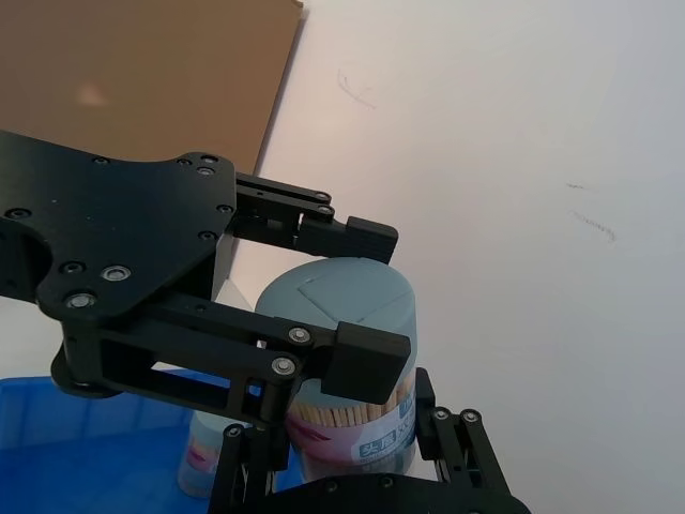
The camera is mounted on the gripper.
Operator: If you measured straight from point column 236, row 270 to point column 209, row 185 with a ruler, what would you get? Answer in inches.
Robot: 26.7 in.
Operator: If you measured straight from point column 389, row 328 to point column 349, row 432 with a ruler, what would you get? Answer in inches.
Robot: 1.3 in.
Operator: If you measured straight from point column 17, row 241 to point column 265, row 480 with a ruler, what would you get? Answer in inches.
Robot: 3.7 in.
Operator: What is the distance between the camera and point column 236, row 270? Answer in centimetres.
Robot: 80.9 cm.
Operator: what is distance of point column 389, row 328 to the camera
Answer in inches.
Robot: 4.8 in.
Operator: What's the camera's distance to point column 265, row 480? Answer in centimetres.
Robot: 10.7 cm.
